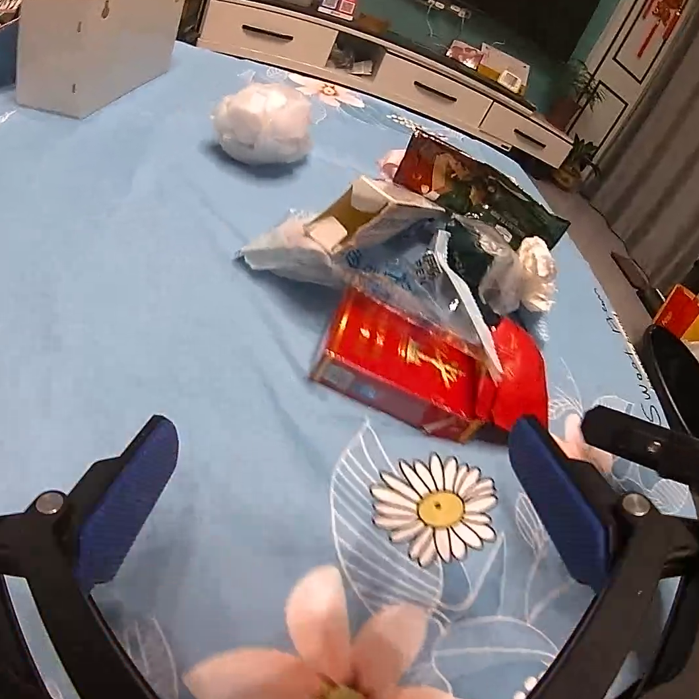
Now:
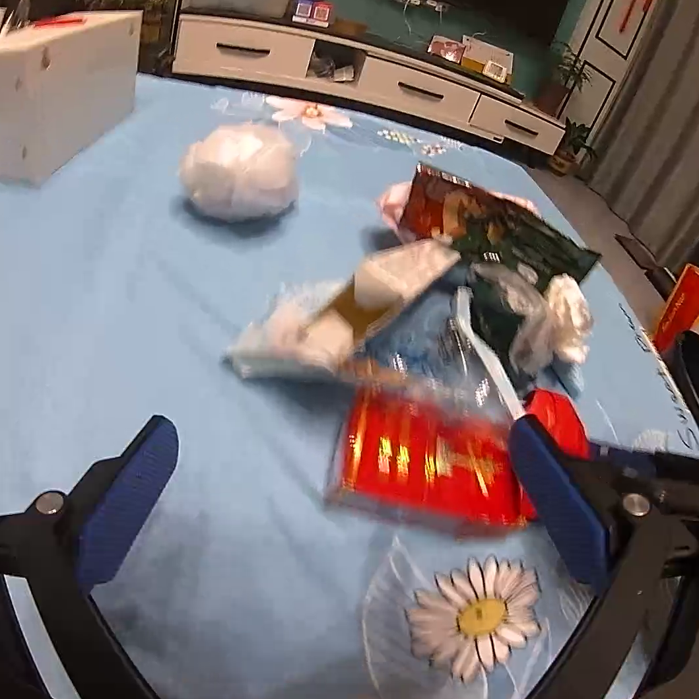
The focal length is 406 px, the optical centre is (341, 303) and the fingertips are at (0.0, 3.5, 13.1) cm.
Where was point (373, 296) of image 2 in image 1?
[365, 200]
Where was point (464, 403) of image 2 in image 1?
[434, 312]
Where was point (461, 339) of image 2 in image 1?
[437, 266]
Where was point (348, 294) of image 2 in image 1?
[345, 199]
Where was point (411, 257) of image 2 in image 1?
[400, 192]
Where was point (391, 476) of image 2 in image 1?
[367, 352]
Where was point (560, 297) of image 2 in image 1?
[529, 252]
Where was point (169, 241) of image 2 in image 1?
[198, 171]
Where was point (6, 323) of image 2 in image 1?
[46, 218]
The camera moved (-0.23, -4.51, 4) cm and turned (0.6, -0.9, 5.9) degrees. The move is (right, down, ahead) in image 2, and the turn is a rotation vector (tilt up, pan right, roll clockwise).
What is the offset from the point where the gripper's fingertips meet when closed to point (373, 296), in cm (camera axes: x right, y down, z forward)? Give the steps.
Same point in image 1: (365, 200)
Lens distortion: small
Without the rotation = (365, 200) rotated by (-0.6, 0.9, -5.9) degrees = (361, 202)
Disparity in y = 202 - 296 = -94 px
Pixels from centre = 202 - 303 = -101 px
Depth = (focal length * move down - pixels from centre * move ahead) / disparity = (406 * (-4.51) - (-101) * 4) / (-94) = (-1831.06 - (-404)) / (-94) = -1427.06 / (-94) = 15.2 cm
Right of the camera = (x - centre x) * depth / focal length = (373 - 341) * 15.2 / 406 = 1.2 cm
Down from the camera = (y - centre y) * depth / focal length = (296 - 303) * 15.2 / 406 = -0.3 cm
Offset = (right, down, depth) - fingertips = (1.2, -0.3, 15.2) - (0.0, 3.5, 13.1) = (1.2, -3.8, 2.1) cm
Would closing now pinch that exact spot? no
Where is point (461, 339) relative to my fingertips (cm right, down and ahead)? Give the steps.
Same point in image 1: (437, 266)
Lens distortion: small
Without the rotation = (437, 266) rotated by (-0.6, 0.9, -5.9) degrees = (440, 260)
Disparity in y = 260 - 339 = -79 px
Pixels from centre = 260 - 303 = -43 px
Depth = (focal length * move down - pixels from centre * move ahead) / disparity = (406 * (-4.51) - (-43) * 4) / (-79) = (-1831.06 - (-172)) / (-79) = -1659.06 / (-79) = 21.0 cm
Right of the camera ~ 6.4 cm
Down from the camera ~ 1.9 cm
Offset = (right, down, depth) - fingertips = (6.4, 1.9, 21.0) - (0.0, 3.5, 13.1) = (6.4, -1.6, 7.9) cm
Would closing now pinch that exact spot? no
